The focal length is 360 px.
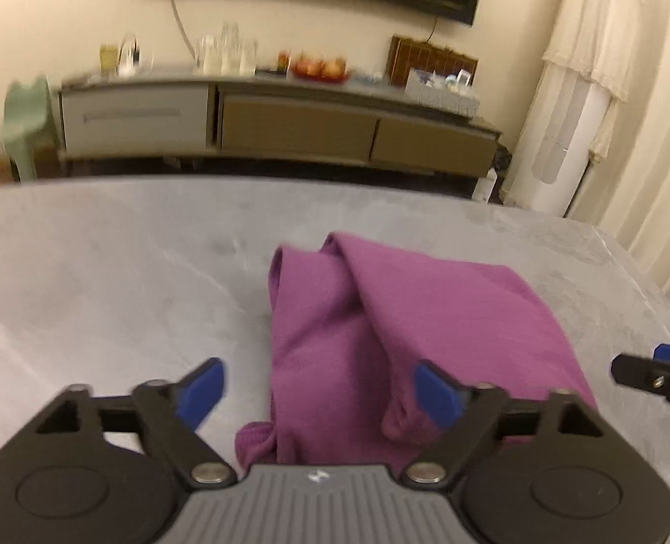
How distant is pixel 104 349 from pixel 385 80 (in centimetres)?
158.9

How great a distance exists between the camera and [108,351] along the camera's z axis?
0.718 feet

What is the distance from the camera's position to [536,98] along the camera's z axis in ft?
4.867

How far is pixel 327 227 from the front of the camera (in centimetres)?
39.6

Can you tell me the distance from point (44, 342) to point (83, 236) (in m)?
0.138

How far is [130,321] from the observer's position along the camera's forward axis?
0.245m

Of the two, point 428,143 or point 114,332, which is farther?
point 428,143

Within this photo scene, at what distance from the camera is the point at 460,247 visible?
0.419 metres

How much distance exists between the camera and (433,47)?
1431mm

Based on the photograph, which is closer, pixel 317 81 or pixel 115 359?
pixel 115 359

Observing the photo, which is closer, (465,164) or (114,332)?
(114,332)

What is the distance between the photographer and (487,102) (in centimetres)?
167.3

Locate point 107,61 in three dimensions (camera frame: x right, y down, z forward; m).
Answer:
(-0.925, -0.891, 1.133)

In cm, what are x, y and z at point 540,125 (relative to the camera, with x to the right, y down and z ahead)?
(99.4, -71.4, 148.4)

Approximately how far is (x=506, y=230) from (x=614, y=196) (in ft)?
5.039

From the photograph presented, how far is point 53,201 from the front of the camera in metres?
0.349

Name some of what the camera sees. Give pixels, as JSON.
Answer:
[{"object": "purple cloth", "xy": [395, 326]}]

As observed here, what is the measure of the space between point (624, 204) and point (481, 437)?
1.971 metres
